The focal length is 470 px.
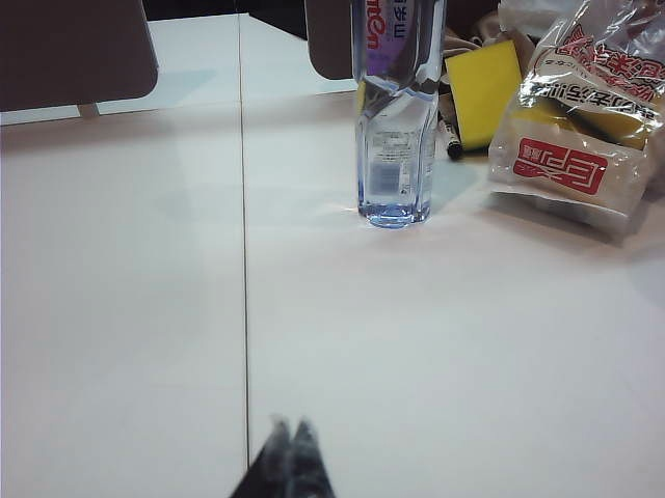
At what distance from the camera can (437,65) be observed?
31.6 centimetres

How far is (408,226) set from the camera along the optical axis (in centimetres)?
38.4

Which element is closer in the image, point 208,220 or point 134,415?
point 134,415

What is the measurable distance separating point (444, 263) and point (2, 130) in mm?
594

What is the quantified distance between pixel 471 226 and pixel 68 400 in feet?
0.98

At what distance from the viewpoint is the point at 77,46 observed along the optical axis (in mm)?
571

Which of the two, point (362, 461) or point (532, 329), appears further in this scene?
point (532, 329)

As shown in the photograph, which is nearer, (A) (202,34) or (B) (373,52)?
(B) (373,52)

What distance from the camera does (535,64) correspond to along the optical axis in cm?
36.1

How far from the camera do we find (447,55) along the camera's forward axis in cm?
55.1

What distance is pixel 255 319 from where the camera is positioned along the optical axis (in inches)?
11.94

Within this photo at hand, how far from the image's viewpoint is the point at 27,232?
401mm

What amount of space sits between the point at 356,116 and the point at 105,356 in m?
0.23

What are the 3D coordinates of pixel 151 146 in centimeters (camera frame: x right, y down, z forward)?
(-21.4, -11.5, 54.1)

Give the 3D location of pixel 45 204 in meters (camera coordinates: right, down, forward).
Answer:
(-0.272, -0.040, 0.440)

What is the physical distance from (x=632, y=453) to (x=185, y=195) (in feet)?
1.27

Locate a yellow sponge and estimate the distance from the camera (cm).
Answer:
(485, 87), 47.8 cm

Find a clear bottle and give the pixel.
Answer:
(395, 125)

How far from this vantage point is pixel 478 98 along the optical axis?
47.9cm

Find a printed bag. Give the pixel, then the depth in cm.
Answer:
[582, 115], 33.8 cm
